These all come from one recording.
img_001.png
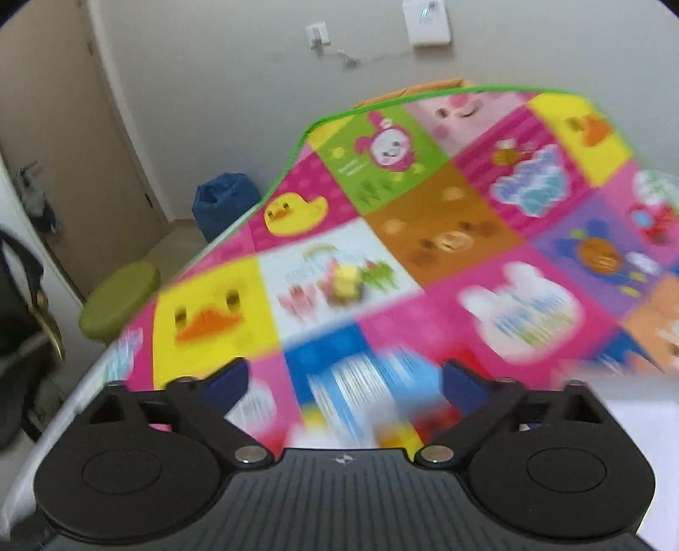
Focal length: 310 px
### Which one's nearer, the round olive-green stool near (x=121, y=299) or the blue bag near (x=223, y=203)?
The nearer one is the round olive-green stool.

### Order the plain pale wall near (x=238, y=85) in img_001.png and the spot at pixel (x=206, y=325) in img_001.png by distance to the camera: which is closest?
The spot at pixel (x=206, y=325) in img_001.png is closer to the camera.

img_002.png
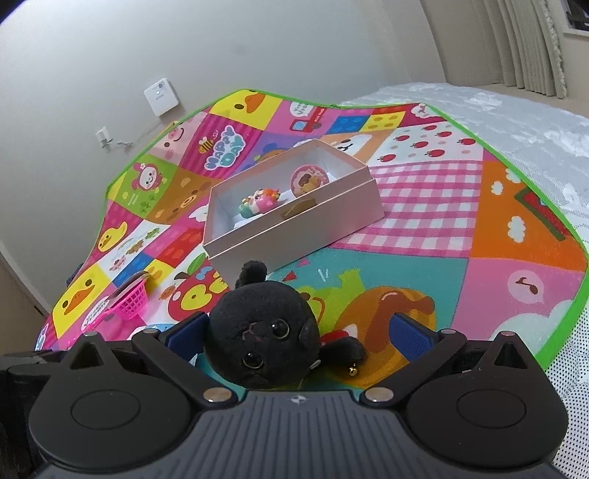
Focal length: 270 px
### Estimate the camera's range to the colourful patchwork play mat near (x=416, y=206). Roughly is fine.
Looks like 297 millimeters.

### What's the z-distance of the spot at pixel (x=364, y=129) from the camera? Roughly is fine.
It's 599 millimeters away.

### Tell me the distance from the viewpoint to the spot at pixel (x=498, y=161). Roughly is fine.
It's 286 millimeters away.

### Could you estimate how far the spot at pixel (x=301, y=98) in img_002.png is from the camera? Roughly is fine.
It's about 1174 millimeters away.

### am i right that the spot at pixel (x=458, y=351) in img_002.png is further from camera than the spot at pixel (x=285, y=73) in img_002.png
no

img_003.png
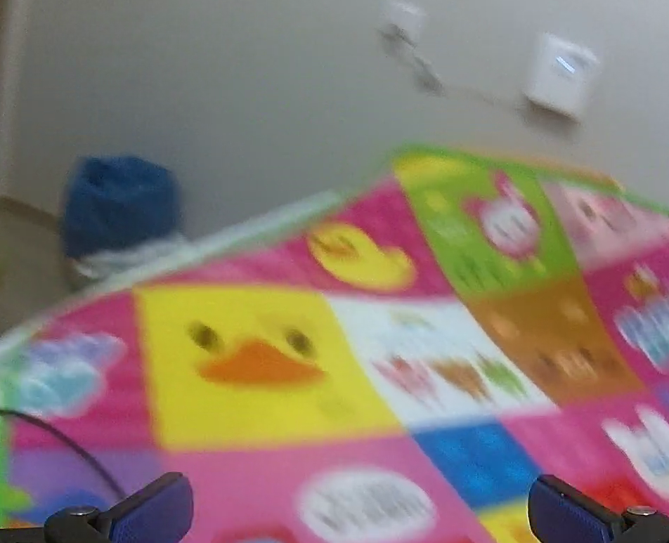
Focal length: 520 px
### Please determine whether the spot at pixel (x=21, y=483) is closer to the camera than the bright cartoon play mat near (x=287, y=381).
yes

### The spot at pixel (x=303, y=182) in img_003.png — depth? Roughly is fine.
1409 millimeters from the camera.

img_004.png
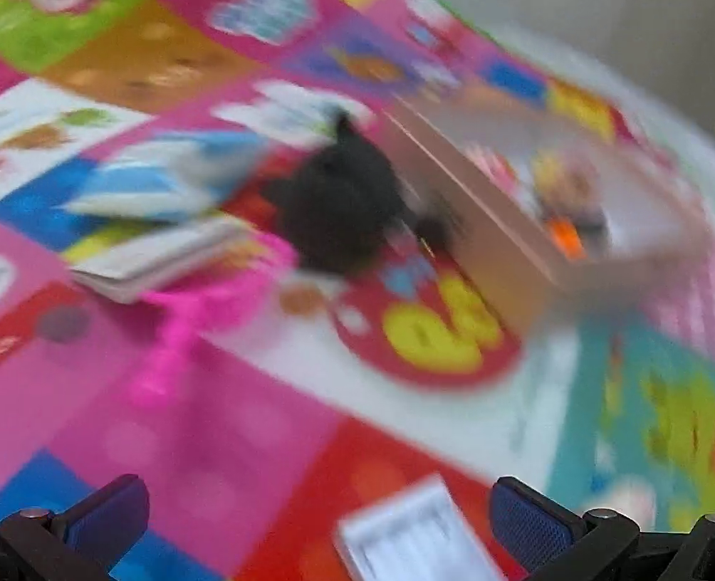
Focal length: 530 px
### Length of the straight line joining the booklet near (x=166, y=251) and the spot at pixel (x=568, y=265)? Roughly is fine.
Just about 205 millimeters.

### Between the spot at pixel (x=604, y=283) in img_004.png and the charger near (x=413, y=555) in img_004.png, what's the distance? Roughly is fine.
About 198 millimeters, straight-line.

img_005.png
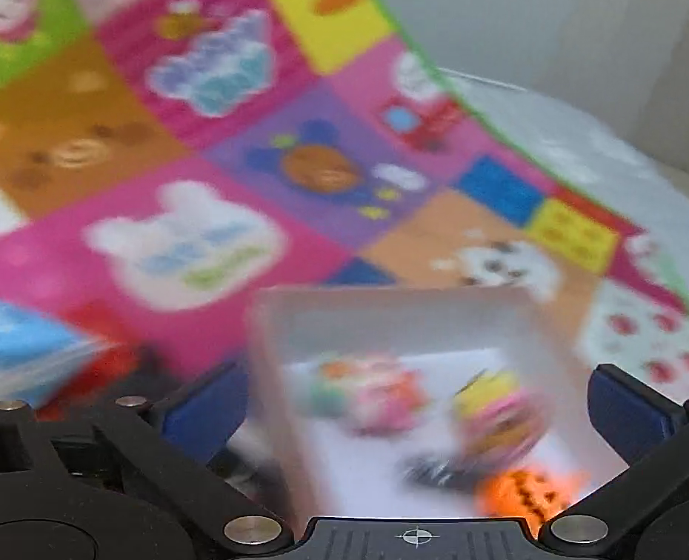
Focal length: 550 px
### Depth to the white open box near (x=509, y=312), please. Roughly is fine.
Somewhere near 386 millimeters.

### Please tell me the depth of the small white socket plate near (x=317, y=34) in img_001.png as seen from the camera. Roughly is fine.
Estimated at 868 millimeters.

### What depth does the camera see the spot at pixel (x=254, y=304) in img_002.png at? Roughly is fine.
Roughly 129 millimeters.

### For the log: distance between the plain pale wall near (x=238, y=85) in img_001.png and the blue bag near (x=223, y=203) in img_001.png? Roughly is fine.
Roughly 554 millimeters in a straight line.

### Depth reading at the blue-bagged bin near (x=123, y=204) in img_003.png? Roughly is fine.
Approximately 1321 millimeters.

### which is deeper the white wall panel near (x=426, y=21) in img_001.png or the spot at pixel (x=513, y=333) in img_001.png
The white wall panel near (x=426, y=21) in img_001.png is deeper.

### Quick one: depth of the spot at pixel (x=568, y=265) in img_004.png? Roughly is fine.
Its depth is about 270 millimeters.

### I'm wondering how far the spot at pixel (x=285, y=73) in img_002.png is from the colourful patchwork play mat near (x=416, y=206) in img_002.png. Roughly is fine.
About 1132 millimeters apart.

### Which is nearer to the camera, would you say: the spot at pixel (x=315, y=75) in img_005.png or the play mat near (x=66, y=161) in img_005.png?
The nearer one is the play mat near (x=66, y=161) in img_005.png.

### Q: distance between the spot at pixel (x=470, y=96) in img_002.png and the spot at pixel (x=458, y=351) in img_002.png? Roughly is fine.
My estimate is 824 millimeters.

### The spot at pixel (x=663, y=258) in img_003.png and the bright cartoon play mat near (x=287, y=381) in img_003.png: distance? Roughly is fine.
About 596 millimeters, straight-line.

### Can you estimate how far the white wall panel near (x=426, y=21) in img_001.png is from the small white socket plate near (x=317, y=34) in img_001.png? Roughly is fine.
~404 millimeters

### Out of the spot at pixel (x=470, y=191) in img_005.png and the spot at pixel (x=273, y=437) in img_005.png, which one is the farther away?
My answer is the spot at pixel (x=470, y=191) in img_005.png.

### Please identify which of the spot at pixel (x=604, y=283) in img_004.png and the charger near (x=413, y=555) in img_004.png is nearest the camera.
Looks like the charger near (x=413, y=555) in img_004.png.

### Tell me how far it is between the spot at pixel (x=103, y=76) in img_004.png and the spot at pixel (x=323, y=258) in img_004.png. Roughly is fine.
Looks like 396 millimeters.

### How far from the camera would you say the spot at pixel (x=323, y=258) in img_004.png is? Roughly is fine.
317 millimeters from the camera.

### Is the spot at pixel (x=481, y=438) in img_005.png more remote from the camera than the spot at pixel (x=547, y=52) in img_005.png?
no

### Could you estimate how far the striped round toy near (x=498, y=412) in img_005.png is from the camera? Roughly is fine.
Close to 310 millimeters.

